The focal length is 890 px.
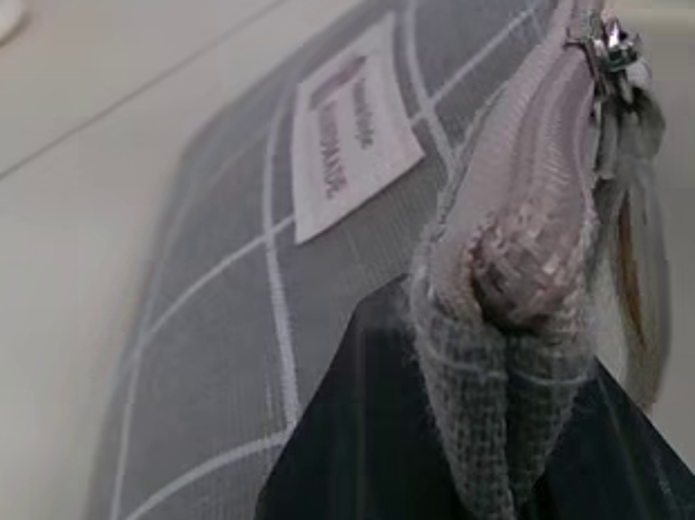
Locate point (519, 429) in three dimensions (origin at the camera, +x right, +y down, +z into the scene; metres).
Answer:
(0.012, 0.012, 0.063)

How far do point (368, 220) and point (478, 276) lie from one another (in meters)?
0.088

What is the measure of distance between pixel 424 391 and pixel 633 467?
1.6cm

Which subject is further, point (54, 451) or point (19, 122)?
point (19, 122)

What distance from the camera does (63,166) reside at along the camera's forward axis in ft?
0.916

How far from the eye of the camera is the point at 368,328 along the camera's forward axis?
7.4cm

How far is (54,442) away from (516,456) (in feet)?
0.429

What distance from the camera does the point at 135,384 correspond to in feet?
0.570

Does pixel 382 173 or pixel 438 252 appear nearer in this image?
pixel 438 252

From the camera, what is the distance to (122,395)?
174mm

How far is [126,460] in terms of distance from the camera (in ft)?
0.516

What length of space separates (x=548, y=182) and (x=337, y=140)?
4.47 inches

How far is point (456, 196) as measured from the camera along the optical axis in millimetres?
70

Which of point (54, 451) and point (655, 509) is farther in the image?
point (54, 451)

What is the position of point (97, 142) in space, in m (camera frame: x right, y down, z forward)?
(-0.081, -0.038, 0.289)

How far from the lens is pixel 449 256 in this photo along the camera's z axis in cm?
6.3

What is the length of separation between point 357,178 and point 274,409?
4.5 cm

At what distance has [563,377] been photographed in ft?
0.207

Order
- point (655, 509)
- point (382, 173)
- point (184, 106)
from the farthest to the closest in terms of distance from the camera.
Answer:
point (184, 106) → point (382, 173) → point (655, 509)

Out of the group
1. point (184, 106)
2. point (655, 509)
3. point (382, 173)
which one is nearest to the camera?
point (655, 509)

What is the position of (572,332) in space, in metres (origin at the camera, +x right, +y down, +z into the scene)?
(0.016, 0.005, 0.062)

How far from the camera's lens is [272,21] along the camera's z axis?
351 mm

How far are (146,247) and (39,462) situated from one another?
0.231 feet
